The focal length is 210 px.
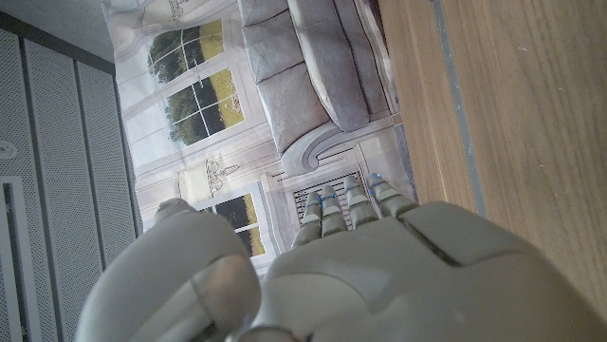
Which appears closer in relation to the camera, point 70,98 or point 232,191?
point 232,191

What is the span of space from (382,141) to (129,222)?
1534mm

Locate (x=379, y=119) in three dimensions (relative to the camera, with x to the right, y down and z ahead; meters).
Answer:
(0.208, -0.137, 0.545)

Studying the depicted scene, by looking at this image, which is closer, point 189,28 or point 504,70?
point 504,70

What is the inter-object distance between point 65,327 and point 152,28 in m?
1.289

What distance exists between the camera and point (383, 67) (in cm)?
54.5

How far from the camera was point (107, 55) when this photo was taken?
137.5cm

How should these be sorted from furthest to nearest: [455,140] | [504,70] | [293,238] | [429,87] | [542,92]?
[293,238], [429,87], [455,140], [504,70], [542,92]

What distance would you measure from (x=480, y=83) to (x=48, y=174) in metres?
1.639

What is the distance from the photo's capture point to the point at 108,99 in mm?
1351

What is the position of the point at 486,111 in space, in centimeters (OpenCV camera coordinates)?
(19.0, -6.1, 21.4)

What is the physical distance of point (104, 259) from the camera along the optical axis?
1179mm

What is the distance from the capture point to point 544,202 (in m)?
0.165

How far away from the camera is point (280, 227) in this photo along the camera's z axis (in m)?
0.591

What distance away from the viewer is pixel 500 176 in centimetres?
21.1

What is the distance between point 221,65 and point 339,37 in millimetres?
345

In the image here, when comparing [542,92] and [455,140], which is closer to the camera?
[542,92]

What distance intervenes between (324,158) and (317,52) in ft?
0.853

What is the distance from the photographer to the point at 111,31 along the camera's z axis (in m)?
0.765

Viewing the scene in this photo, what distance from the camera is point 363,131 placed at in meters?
0.552

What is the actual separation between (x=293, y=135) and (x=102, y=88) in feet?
4.898

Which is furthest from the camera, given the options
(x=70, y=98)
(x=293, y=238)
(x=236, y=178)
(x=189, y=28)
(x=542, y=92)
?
(x=70, y=98)

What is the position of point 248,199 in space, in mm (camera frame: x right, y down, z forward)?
(-150, 59, 620)
